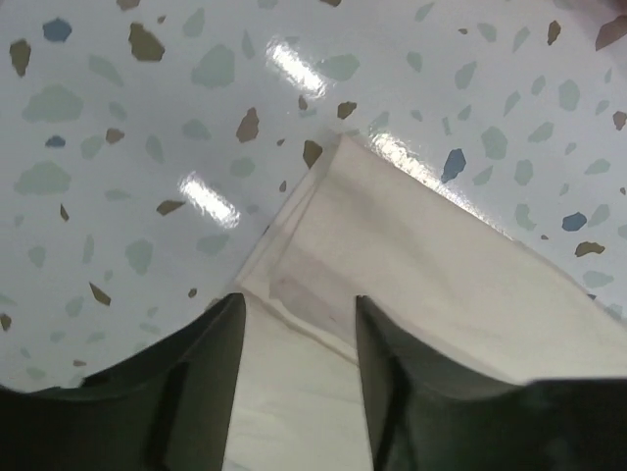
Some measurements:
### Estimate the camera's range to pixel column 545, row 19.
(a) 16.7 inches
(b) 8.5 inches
(b) 8.5 inches

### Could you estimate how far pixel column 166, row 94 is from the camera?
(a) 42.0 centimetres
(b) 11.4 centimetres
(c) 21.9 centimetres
(c) 21.9 centimetres

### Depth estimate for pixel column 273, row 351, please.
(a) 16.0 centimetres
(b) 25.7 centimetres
(b) 25.7 centimetres

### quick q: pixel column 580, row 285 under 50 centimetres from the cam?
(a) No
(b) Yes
(b) Yes

